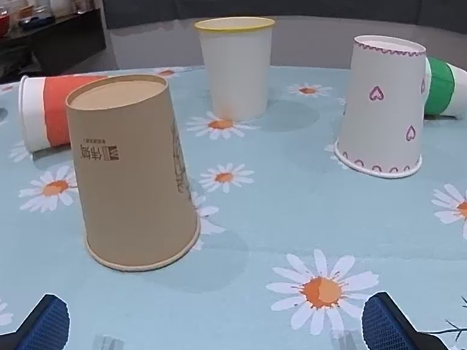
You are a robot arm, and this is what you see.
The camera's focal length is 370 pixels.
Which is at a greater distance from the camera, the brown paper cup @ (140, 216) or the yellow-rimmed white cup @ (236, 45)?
yellow-rimmed white cup
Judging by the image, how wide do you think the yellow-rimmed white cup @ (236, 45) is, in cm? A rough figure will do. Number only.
6
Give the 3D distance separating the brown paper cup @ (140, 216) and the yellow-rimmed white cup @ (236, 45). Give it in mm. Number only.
185
